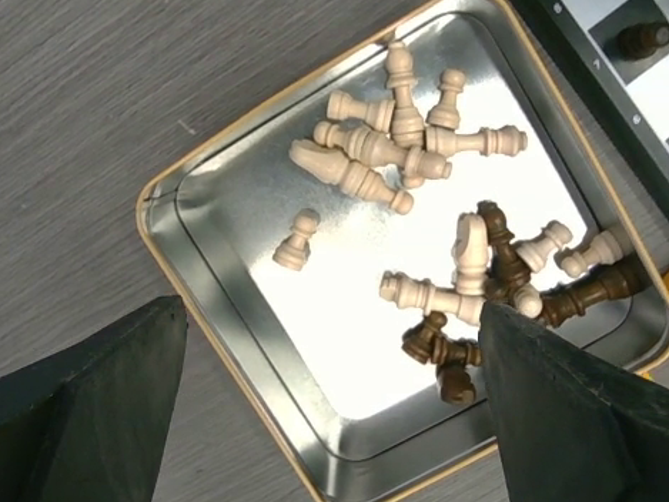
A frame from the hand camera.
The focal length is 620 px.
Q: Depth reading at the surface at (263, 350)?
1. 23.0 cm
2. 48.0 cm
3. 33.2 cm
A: 3.
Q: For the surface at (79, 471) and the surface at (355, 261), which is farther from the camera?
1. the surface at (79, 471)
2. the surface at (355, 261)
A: 2.
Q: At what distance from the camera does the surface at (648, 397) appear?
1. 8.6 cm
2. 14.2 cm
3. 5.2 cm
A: 1.
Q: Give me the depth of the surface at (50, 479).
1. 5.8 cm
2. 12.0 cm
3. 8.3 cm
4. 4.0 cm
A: 3.
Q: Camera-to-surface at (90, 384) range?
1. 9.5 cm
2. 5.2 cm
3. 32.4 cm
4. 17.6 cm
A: 1.
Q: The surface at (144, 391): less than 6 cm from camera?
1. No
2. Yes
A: 1.
